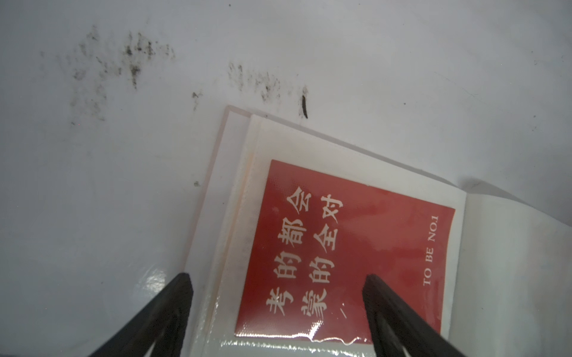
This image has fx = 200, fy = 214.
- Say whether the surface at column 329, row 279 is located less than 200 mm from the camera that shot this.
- yes
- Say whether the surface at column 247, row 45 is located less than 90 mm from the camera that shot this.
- no
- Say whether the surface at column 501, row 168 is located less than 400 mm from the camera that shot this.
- yes
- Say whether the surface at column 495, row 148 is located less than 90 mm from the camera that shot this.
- no
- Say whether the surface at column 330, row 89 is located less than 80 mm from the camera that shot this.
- no
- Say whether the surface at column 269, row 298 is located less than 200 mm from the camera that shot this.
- yes
